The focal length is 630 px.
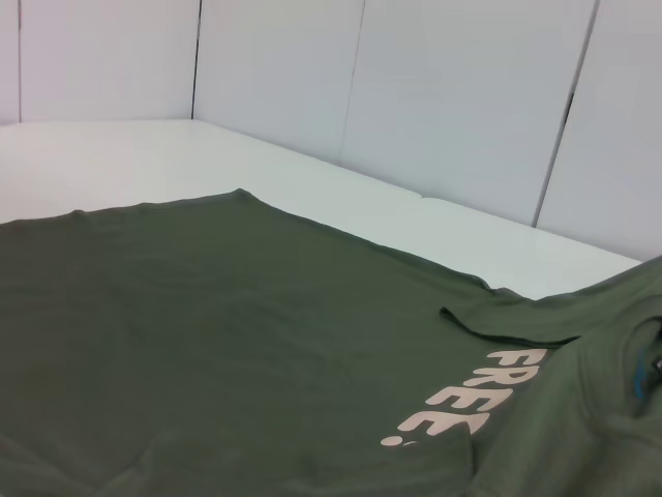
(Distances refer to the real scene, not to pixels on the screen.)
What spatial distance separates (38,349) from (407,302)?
0.32m

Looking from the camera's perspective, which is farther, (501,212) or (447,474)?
(501,212)

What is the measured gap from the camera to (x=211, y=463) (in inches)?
13.82

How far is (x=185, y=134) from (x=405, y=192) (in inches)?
17.81

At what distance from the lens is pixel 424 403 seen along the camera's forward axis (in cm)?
44.1

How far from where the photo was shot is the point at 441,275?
67.4 cm

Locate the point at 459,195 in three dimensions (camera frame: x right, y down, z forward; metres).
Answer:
(0.223, -0.093, 1.035)

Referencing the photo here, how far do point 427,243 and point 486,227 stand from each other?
0.16 meters

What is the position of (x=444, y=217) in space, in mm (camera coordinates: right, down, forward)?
(179, -51, 939)

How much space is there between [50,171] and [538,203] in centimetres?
70.0

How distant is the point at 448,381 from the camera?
0.47 metres

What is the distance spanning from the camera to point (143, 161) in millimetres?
983

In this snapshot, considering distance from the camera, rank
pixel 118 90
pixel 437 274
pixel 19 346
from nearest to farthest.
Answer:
pixel 19 346
pixel 437 274
pixel 118 90

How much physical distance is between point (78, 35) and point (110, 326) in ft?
2.65

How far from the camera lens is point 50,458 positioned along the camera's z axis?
0.34 meters

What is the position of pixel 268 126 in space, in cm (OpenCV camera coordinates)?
(-11.1, -25.1, 126.2)

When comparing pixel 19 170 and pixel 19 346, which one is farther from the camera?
pixel 19 170

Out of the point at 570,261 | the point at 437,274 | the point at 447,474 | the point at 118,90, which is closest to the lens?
the point at 447,474

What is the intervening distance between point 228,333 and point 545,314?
313mm

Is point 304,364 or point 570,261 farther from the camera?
point 570,261

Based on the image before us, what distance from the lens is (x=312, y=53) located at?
45.73 inches

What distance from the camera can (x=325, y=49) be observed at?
44.97 inches

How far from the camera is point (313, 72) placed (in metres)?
1.17
